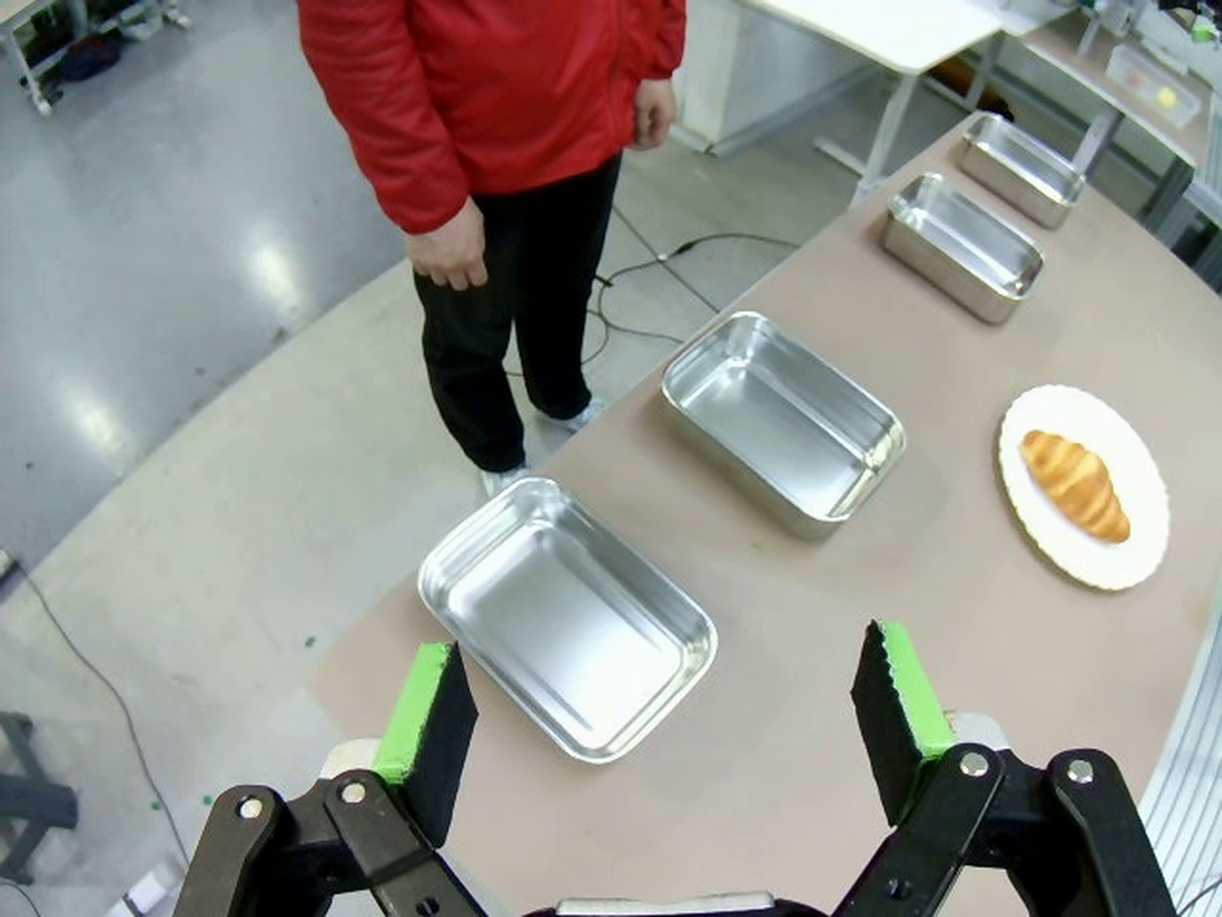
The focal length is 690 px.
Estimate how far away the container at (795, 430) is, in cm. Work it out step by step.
Real span ≈ 19.0 cm
Edge pixels: (695, 342), (868, 495)
Span in pixels = √((868 − 695)² + (495 − 342)²) = 231 px
Distance from the camera = focal length × real span ÷ span in pixels = 690 × 19.0 ÷ 231 = 56.8 cm
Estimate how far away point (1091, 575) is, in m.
0.518
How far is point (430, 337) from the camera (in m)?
1.073
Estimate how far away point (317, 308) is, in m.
1.769
